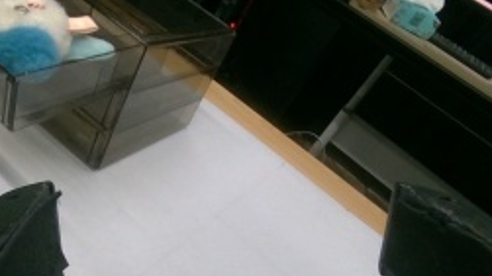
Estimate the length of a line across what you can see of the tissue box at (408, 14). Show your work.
True span ≈ 15.4 cm
Edges: (385, 2), (435, 29)
Span in pixels = √((435 - 385)² + (29 - 2)²) = 57 px
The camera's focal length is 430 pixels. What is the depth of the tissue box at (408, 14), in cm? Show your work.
Distance = focal length · true span / span in pixels = 430 · 15.4 / 57 = 116.2 cm
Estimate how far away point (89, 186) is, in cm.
30.1
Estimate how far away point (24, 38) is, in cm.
21.6
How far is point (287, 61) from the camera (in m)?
1.704
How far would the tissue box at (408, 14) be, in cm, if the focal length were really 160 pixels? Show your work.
Distance = focal length · true span / span in pixels = 160 · 15.4 / 57 = 43.2 cm
